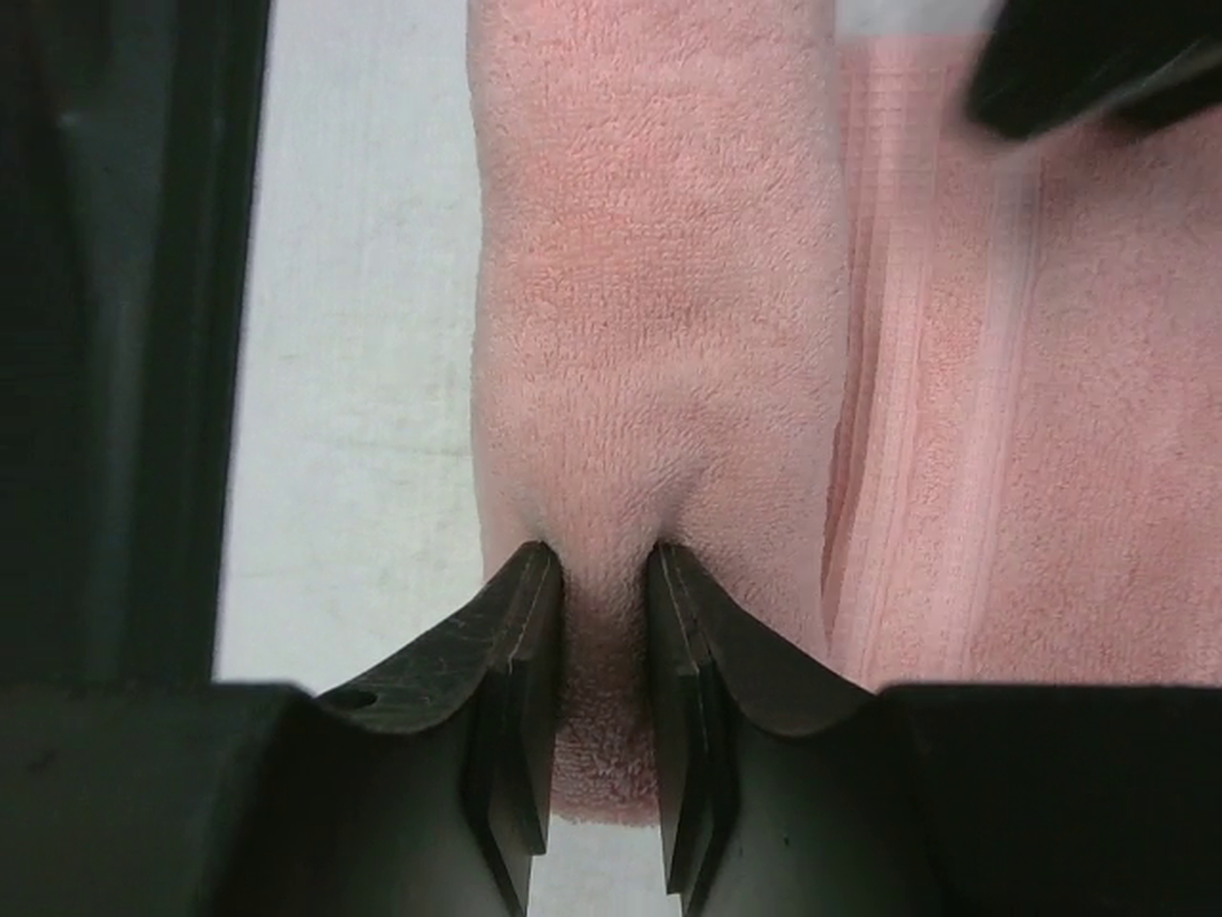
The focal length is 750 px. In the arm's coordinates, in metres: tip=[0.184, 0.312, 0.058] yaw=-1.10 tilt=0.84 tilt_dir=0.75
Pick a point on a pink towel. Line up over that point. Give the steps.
Pink towel: pixel (787, 323)
Spot straight below the gripper: (592, 550)
Error right in the picture ≈ 0.037 m
Error up in the picture ≈ 0.043 m
Picture right, in the arm's axes = (cos(yaw), sin(yaw)) = (cos(-1.10), sin(-1.10)) = (0.454, -0.891)
Picture up, in the arm's axes = (-sin(yaw), cos(yaw)) = (0.891, 0.454)
Move = error right × picture right + error up × picture up = 0.037 × (0.454, -0.891) + 0.043 × (0.891, 0.454) = (0.055, -0.013) m
New position = tip + move = (0.184, 0.312) + (0.055, -0.013) = (0.239, 0.299) m
Distance to move = √(0.055² + (-0.013)²) = 0.057 m
Lined up before the move (within 0.02 m)? 0.057 ≥ 0.02, so no
